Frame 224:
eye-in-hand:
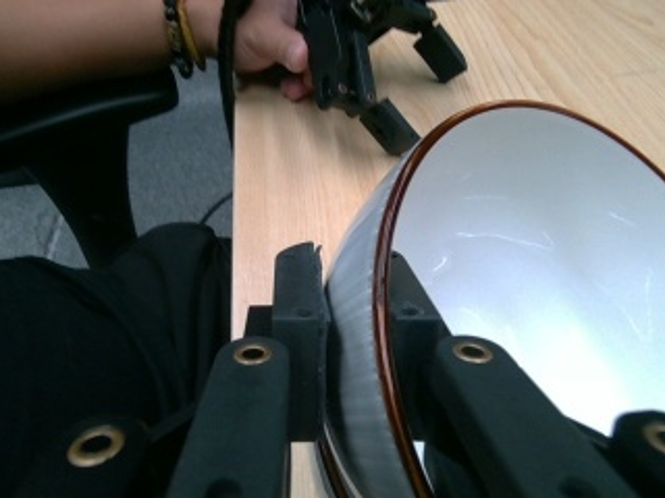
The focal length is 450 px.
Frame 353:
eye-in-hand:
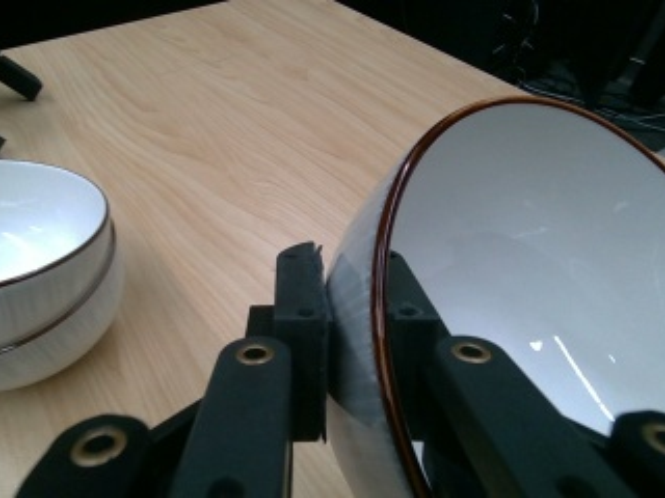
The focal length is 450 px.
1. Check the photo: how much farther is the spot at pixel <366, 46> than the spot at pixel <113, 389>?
12.5 inches
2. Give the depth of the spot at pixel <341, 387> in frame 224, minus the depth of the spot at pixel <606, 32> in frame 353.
-60.3 inches
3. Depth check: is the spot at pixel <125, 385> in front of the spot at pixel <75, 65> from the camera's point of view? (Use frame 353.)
Yes
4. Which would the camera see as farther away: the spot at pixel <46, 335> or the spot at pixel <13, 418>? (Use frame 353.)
The spot at pixel <13, 418>
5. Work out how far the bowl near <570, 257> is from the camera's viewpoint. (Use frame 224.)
6.9 inches
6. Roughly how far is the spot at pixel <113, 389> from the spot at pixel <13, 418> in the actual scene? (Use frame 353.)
1.9 inches
